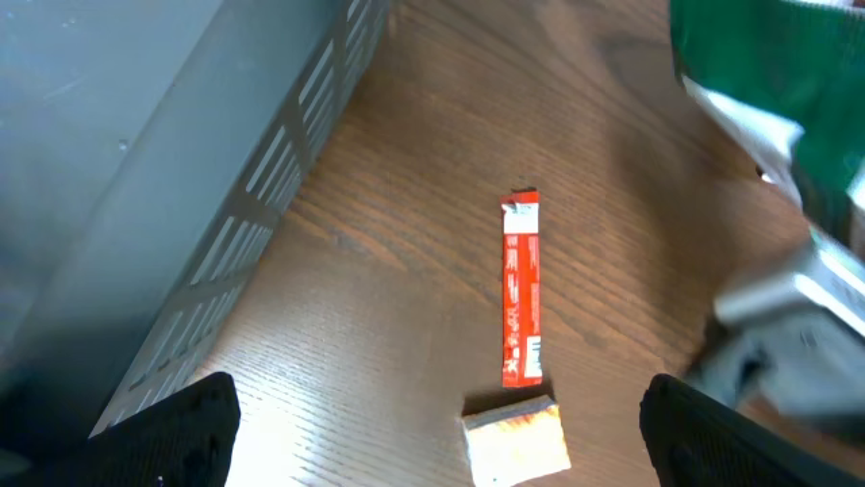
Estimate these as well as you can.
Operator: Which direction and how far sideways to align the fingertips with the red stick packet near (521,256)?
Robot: Right: 6.9 centimetres
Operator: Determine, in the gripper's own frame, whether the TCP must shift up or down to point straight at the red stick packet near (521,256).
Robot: Down
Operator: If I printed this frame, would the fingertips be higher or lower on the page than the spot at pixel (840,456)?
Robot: Higher
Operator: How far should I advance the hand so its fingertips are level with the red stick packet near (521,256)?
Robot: ~24.4 centimetres
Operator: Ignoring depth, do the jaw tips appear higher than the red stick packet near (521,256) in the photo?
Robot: No
